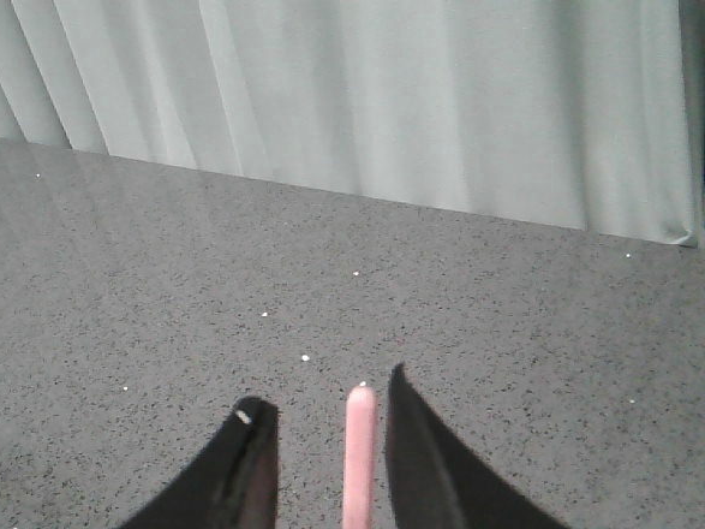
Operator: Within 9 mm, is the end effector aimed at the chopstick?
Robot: Nope.
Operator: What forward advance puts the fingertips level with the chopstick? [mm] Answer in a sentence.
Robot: For the fingertips to be even with the chopstick, the arm must advance 15 mm.
